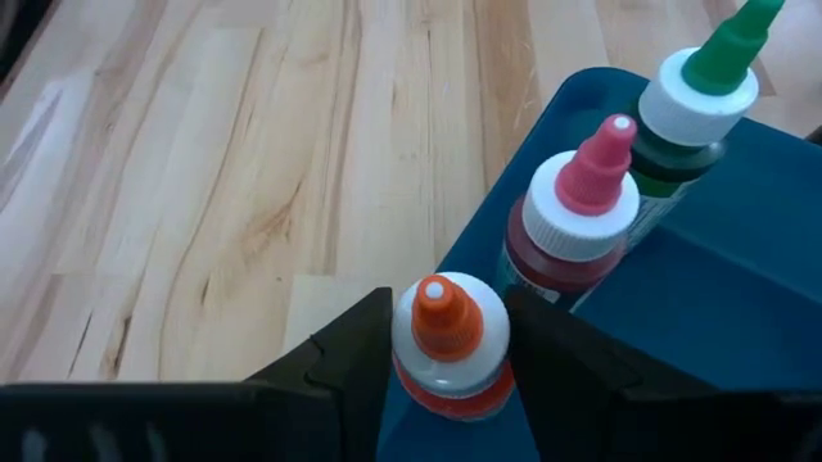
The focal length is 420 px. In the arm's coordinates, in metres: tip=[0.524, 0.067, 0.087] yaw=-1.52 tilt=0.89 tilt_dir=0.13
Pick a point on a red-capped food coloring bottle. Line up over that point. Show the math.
Red-capped food coloring bottle: pixel (572, 217)
Where the gripper would land: (452, 307)
Gap right in the picture ≈ 0.030 m
Gap up in the picture ≈ 0.016 m
Picture right, in the arm's axes = (cos(yaw), sin(yaw)) = (cos(-1.52), sin(-1.52)) = (0.051, -0.999)
Picture up, in the arm's axes = (-sin(yaw), cos(yaw)) = (0.999, 0.051)
Move = gap right * picture right + gap up * picture up = 0.030 * (0.051, -0.999) + 0.016 * (0.999, 0.051) = (0.018, -0.029) m
Target = tip + move = (0.524, 0.067) + (0.018, -0.029) = (0.542, 0.038) m
Length of the move = sqrt(0.018^2 + (-0.029)^2) = 0.034 m
Already lined up (within 0.02 m)? 0.034 >= 0.02, so no
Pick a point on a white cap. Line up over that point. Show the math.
White cap: pixel (691, 117)
Where the gripper would land: (452, 307)
Gap right in the picture ≈ 0.070 m
Gap up in the picture ≈ 0.049 m
Picture right, in the arm's axes = (cos(yaw), sin(yaw)) = (cos(-1.52), sin(-1.52)) = (0.051, -0.999)
Picture up, in the arm's axes = (-sin(yaw), cos(yaw)) = (0.999, 0.051)
Move = gap right * picture right + gap up * picture up = 0.070 * (0.051, -0.999) + 0.049 * (0.999, 0.051) = (0.053, -0.067) m
Target = tip + move = (0.524, 0.067) + (0.053, -0.067) = (0.577, 0.000) m
Length of the move = sqrt(0.053^2 + (-0.067)^2) = 0.085 m
Already lined up (within 0.02 m)? 0.085 >= 0.02, so no
